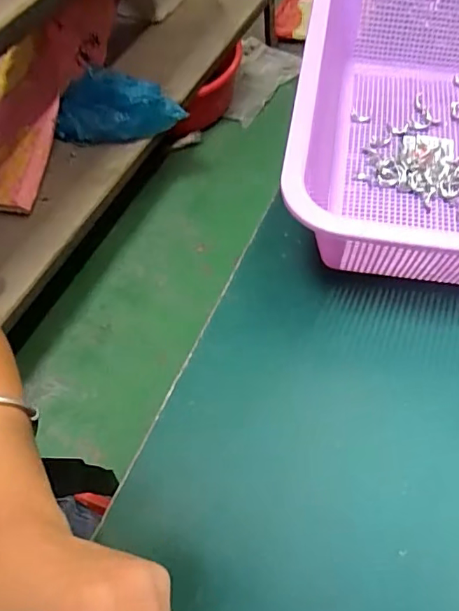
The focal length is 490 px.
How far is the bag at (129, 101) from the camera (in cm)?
109.3
